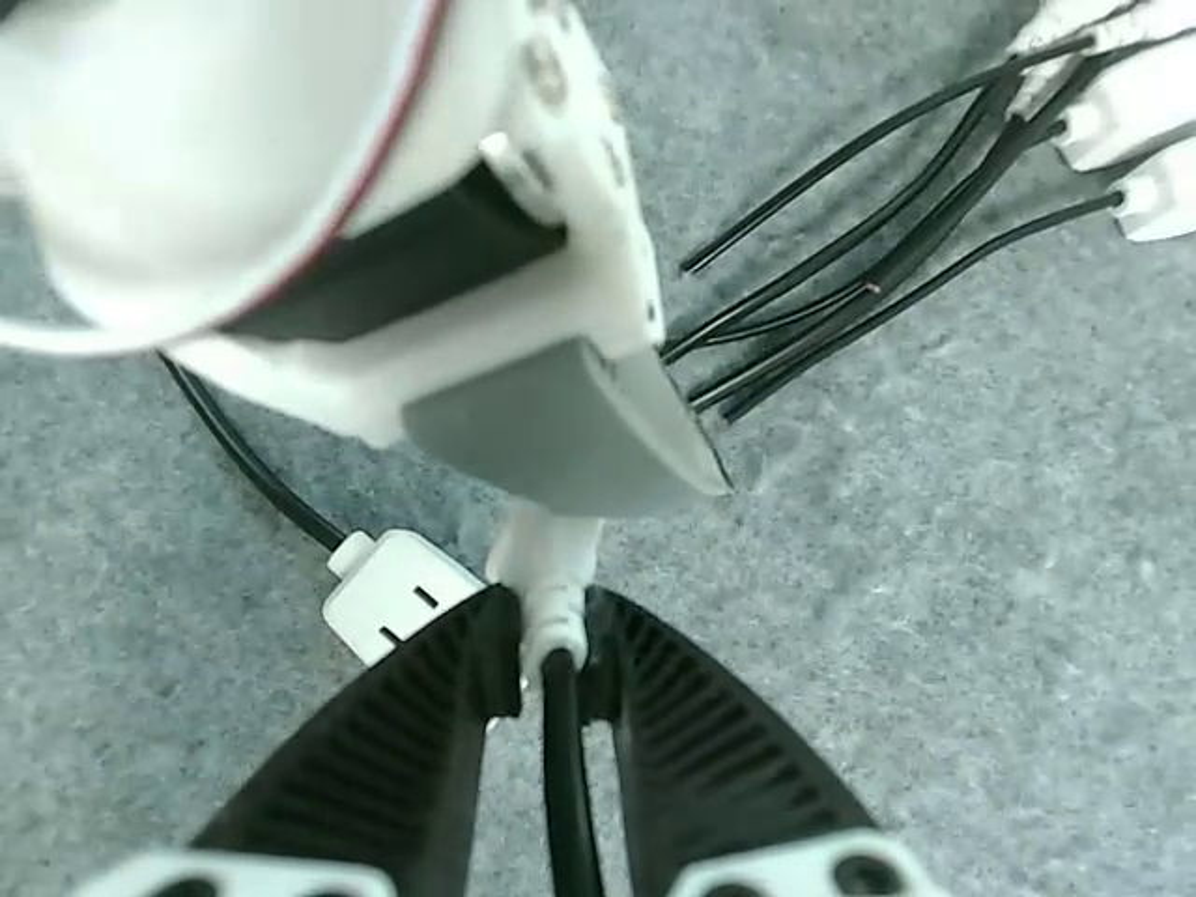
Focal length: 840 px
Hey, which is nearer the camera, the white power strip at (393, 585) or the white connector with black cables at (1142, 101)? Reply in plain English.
The white power strip.
